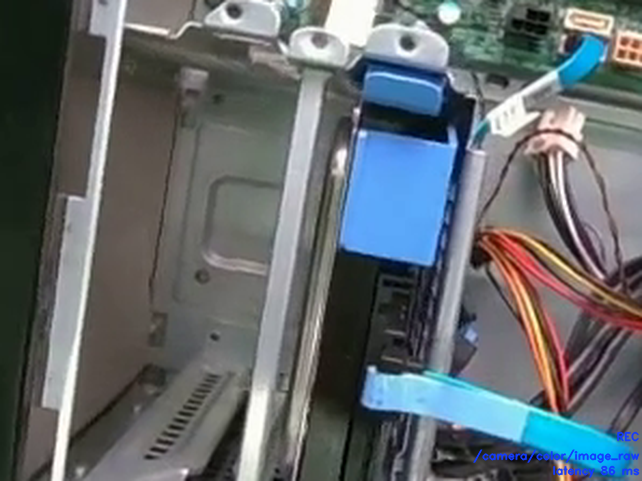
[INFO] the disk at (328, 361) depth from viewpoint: 8 inches
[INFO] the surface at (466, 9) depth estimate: 12 inches
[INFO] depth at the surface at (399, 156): 7 inches
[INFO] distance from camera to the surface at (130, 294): 12 inches
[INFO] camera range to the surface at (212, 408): 11 inches
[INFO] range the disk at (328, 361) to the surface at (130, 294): 5 inches
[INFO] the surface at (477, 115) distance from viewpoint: 7 inches
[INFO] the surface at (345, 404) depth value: 8 inches
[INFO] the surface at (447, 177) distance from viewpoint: 7 inches
